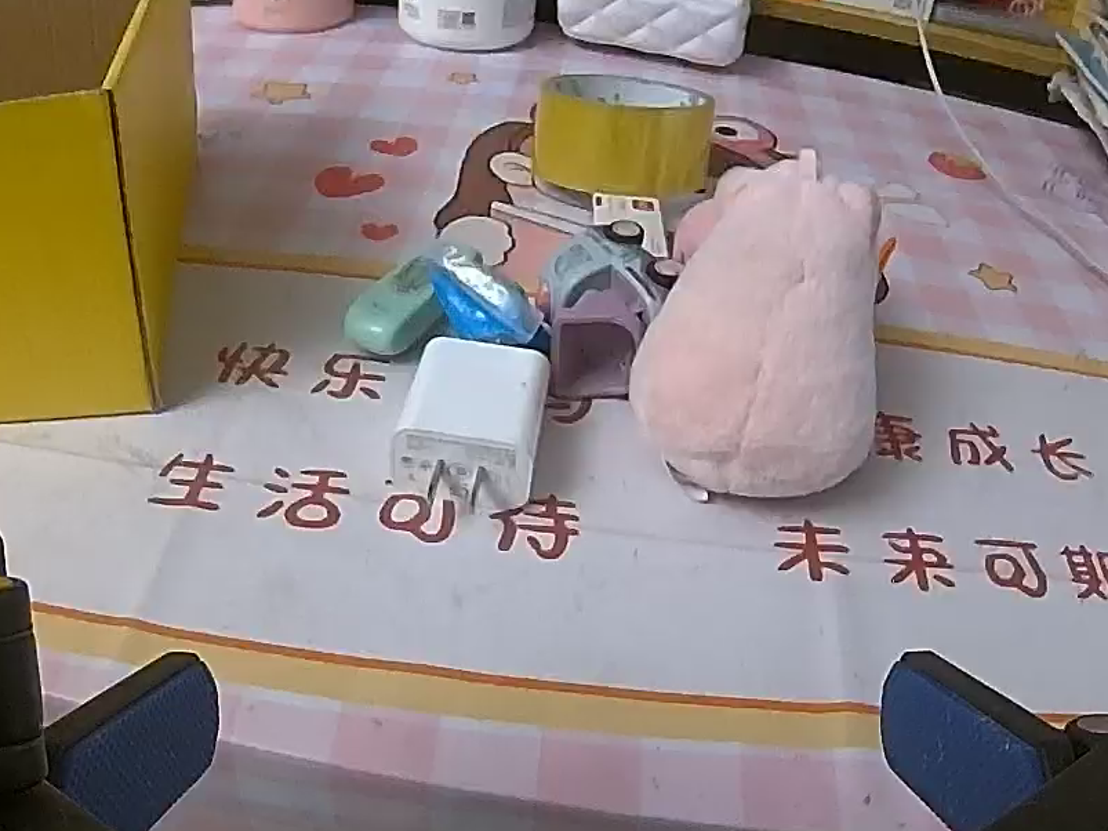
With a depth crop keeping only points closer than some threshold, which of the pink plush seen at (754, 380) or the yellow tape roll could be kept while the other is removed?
the pink plush
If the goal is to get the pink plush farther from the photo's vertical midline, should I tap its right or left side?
left
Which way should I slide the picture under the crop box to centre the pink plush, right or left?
left
